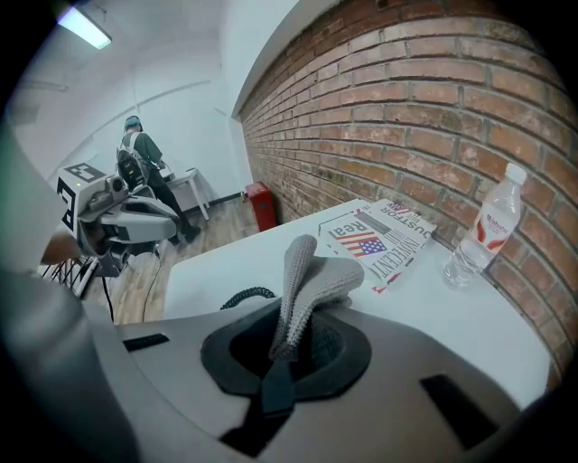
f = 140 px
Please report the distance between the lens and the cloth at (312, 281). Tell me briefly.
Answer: Roughly 9.8 cm.
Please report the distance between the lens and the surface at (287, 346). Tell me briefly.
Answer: Roughly 7.1 cm.
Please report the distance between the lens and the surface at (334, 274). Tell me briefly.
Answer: Roughly 10.2 cm.
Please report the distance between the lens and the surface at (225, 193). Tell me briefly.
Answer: Roughly 245.8 cm.
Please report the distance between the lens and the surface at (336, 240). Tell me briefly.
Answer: Roughly 24.8 cm.
